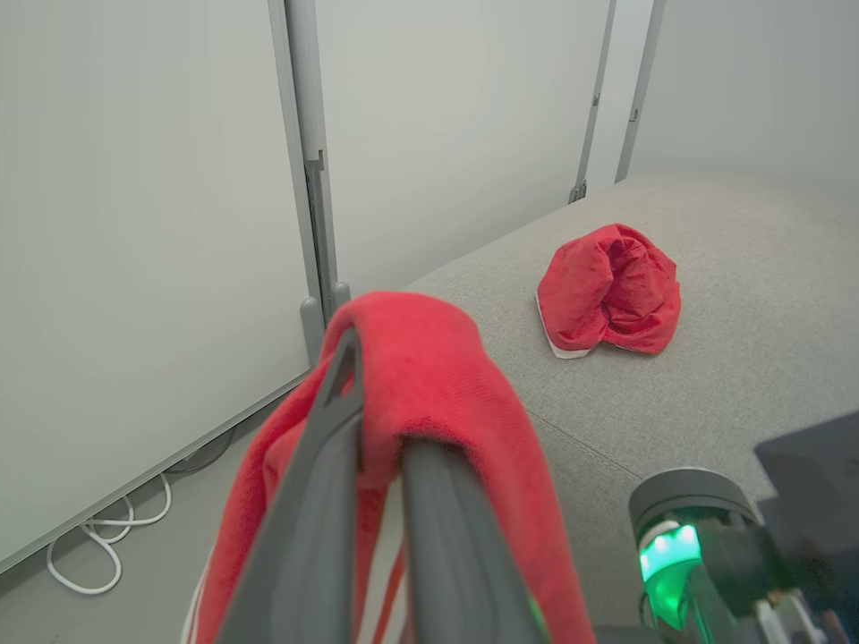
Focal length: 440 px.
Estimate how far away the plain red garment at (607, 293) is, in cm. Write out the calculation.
Real size ≈ 11.8 cm
Opposite edges: (605, 227), (610, 342)
Apparent size = √((610 - 605)² + (342 - 227)²) = 115 px
Distance from the camera = focal length × real size / apparent size = 440 × 11.8 / 115 = 45.1 cm
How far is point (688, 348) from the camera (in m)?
0.45
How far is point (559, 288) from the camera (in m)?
0.48
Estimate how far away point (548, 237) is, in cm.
71.3
